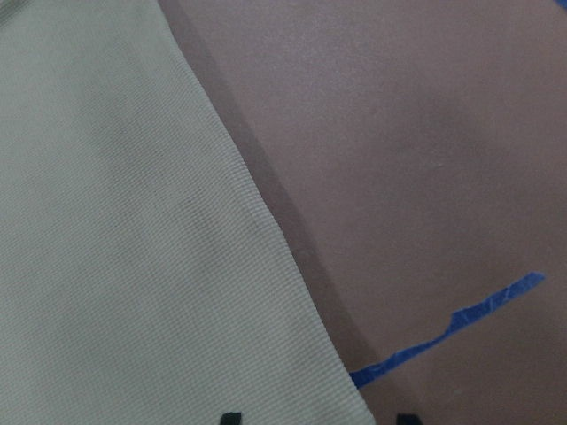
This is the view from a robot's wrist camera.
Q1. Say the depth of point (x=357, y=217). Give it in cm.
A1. 18.4 centimetres

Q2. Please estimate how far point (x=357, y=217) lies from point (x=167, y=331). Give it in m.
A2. 0.104 metres

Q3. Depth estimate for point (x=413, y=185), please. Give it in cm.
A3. 18.1 centimetres

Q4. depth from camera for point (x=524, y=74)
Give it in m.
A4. 0.179 metres

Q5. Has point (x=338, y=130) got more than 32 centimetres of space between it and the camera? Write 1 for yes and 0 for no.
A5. 0

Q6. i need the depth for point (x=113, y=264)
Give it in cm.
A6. 21.0 centimetres

